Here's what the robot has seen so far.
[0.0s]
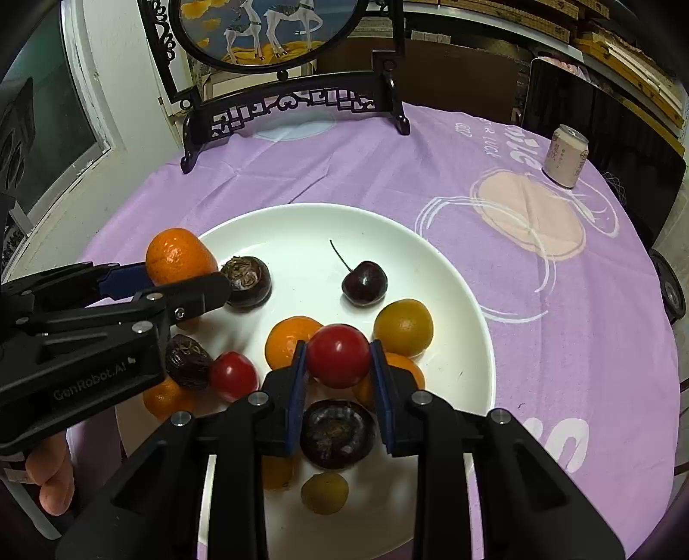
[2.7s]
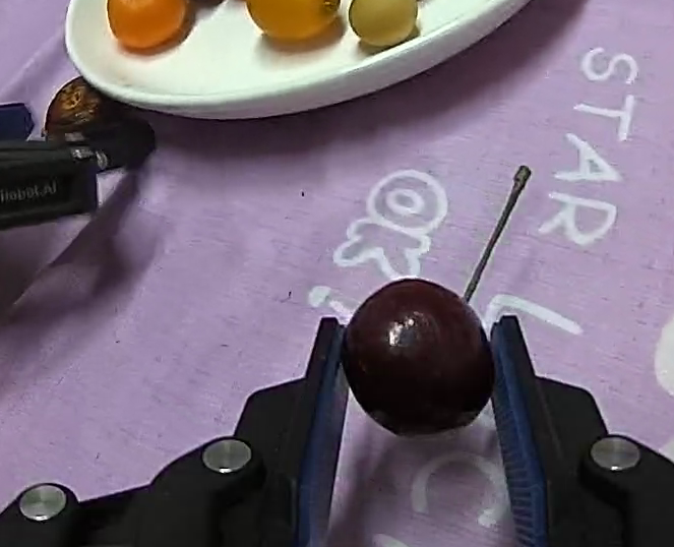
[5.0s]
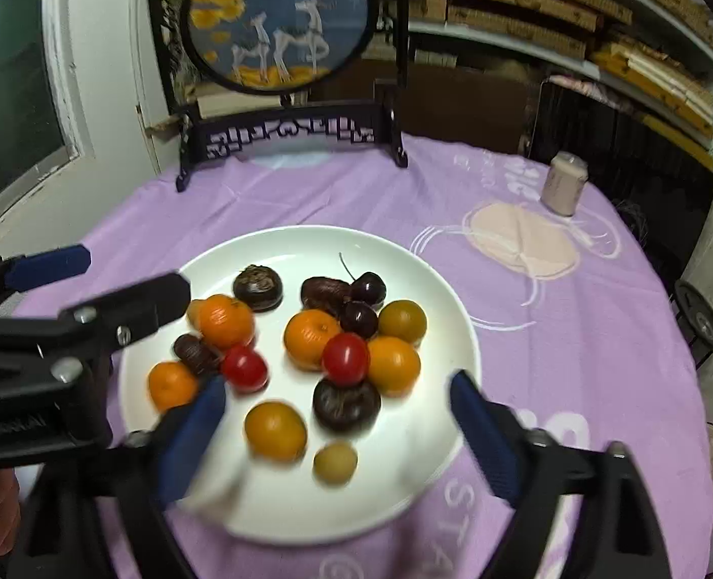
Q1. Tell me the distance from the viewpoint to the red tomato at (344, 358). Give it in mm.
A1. about 174 mm

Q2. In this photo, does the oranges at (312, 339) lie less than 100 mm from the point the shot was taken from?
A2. no

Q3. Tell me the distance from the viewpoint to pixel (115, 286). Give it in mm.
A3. about 274 mm

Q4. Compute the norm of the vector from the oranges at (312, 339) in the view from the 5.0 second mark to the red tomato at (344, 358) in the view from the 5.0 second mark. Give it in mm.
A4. about 31 mm

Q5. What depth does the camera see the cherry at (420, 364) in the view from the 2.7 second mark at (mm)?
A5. about 107 mm

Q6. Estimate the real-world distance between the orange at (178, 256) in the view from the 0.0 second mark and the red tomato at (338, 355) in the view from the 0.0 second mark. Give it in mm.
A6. about 89 mm

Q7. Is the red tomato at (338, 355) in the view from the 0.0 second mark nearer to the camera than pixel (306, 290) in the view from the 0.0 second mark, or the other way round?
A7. the red tomato at (338, 355) in the view from the 0.0 second mark

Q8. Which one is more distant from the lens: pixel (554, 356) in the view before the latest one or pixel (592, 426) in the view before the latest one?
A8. pixel (554, 356) in the view before the latest one

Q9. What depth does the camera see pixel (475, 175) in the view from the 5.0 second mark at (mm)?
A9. about 474 mm

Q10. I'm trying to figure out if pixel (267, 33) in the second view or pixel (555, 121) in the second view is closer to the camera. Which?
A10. pixel (555, 121) in the second view

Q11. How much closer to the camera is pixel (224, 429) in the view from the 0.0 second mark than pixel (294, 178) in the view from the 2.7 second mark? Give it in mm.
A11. 150 mm

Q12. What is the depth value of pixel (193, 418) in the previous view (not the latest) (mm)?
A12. about 176 mm

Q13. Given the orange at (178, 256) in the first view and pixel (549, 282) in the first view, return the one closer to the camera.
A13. the orange at (178, 256) in the first view

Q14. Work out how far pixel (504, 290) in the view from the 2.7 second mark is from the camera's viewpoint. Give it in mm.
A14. about 166 mm

